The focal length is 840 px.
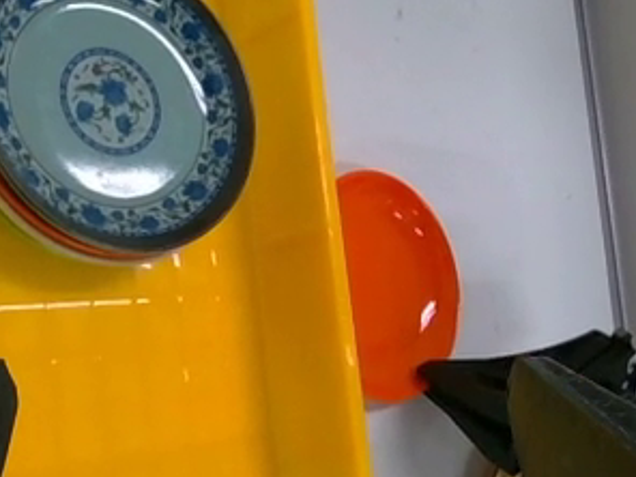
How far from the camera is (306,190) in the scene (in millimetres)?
468

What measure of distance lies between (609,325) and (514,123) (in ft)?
0.672

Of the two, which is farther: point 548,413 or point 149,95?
point 149,95

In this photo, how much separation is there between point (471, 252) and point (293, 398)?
0.230 m

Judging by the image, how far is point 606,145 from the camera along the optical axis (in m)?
0.828

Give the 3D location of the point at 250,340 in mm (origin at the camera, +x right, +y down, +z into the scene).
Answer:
(-39, 59, 481)

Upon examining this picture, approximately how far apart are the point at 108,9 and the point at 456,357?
34.4 centimetres

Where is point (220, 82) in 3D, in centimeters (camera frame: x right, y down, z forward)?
(-5.2, -8.1, 44.4)

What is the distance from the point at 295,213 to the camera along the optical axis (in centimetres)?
47.2

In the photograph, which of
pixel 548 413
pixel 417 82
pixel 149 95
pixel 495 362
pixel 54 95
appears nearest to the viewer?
pixel 548 413

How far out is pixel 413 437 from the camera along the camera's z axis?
1.844ft

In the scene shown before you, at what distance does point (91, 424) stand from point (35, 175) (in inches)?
4.91

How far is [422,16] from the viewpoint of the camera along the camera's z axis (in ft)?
2.152

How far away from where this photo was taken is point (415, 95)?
2.071 feet

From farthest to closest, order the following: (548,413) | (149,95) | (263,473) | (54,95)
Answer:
(263,473) > (149,95) > (54,95) > (548,413)

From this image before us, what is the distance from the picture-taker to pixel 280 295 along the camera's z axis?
477mm

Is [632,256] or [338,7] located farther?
[632,256]

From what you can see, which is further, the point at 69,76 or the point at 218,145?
the point at 218,145

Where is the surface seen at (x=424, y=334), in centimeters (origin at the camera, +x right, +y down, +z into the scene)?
(7.2, 6.6, 57.6)

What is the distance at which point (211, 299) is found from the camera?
0.468 meters

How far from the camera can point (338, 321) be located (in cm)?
45.2

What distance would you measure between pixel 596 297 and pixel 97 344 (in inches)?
19.38

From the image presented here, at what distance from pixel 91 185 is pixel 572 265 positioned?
480mm
